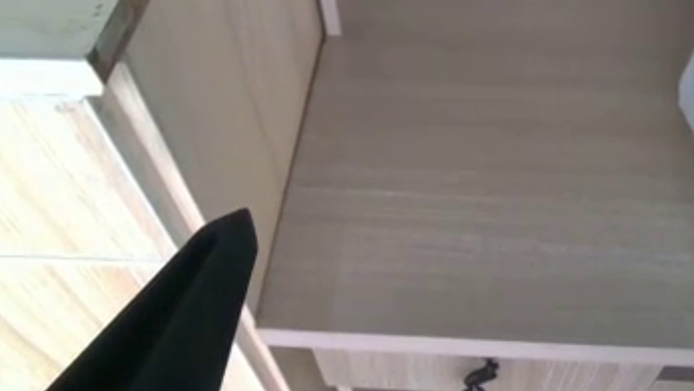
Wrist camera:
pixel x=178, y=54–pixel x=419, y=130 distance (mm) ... 269
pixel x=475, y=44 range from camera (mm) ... 640
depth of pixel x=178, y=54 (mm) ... 348
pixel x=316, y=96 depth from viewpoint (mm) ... 612
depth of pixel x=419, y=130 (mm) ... 575
